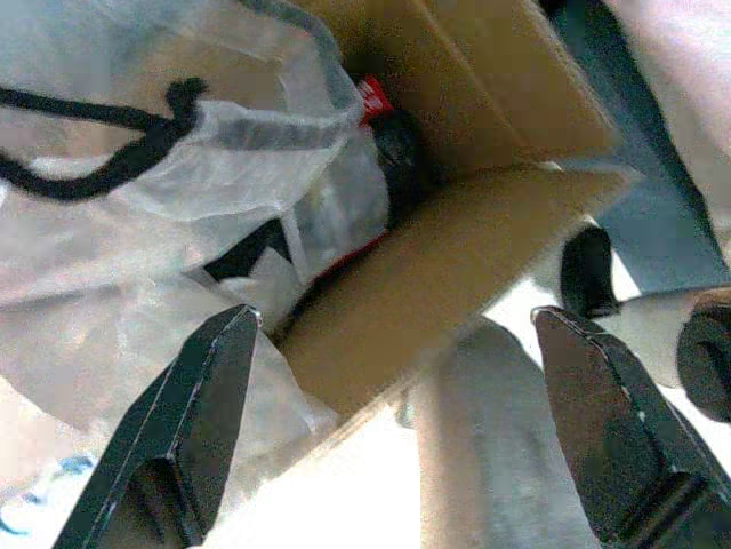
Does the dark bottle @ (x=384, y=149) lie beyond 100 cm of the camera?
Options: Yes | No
No
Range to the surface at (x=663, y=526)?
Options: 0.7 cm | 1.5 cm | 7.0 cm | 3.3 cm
7.0 cm
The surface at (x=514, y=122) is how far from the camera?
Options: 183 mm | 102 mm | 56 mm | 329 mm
329 mm
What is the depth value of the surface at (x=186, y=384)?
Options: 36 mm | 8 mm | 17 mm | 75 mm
75 mm
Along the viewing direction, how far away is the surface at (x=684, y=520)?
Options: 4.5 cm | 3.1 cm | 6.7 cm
6.7 cm
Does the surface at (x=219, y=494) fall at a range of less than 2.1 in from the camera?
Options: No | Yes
No
